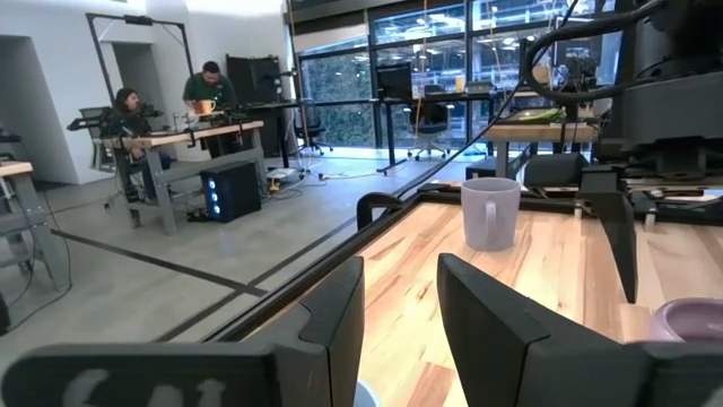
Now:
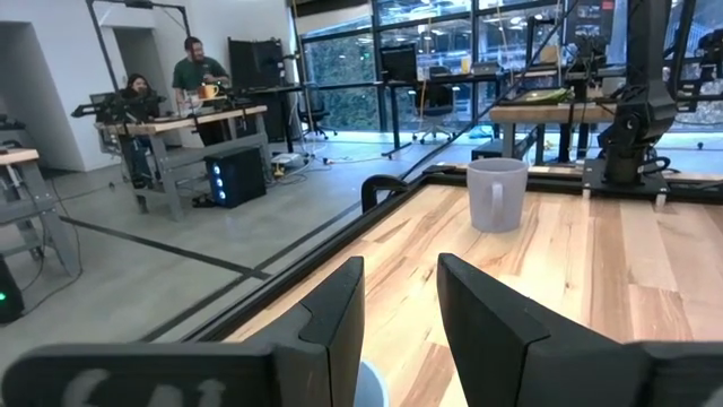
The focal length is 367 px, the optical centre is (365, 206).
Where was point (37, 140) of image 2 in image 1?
[32, 153]
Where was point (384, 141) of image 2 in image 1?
[380, 158]
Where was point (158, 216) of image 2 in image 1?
[151, 230]
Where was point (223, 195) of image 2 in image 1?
[217, 209]
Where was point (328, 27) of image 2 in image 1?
[325, 45]
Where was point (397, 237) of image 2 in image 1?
[392, 255]
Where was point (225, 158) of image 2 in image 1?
[220, 173]
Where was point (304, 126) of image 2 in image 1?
[300, 141]
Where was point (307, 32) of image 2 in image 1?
[305, 49]
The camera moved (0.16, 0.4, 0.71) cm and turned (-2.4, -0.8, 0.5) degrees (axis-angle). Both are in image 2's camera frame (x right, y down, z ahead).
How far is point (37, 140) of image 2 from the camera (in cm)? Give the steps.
Match in image 1: (32, 153)
Lens distortion: small
Without the rotation = (32, 153) rotated by (2.4, 0.8, -0.5) degrees = (39, 141)
Shift in x = 39 - 37 = 2 px, too small to triangulate
Depth by eye ≈ 472.6 cm
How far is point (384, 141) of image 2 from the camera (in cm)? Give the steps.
Match in image 1: (380, 158)
Lens distortion: small
Without the rotation = (380, 158) rotated by (2.4, 0.8, -0.5) degrees = (385, 142)
Shift in x = 385 - 384 = 1 px, too small to triangulate
Depth by eye ≈ 524.3 cm
